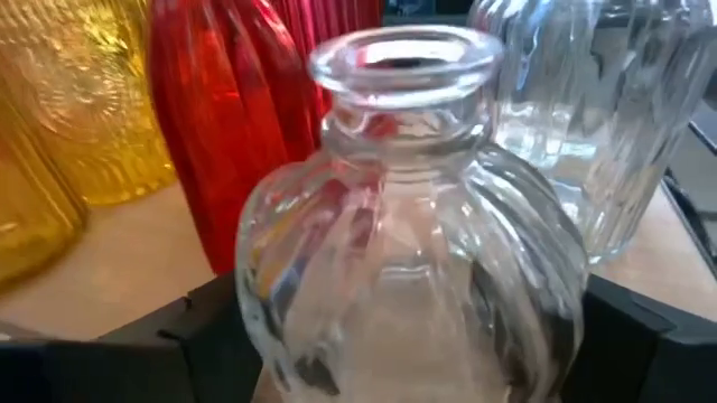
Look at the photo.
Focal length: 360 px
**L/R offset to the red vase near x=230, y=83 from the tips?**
4.9 cm left

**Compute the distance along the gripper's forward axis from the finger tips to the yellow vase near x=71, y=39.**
5.3 cm

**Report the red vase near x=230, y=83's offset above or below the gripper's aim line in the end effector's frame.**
5.1 cm up

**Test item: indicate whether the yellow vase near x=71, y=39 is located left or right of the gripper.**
left

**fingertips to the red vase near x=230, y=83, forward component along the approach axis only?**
1.2 cm

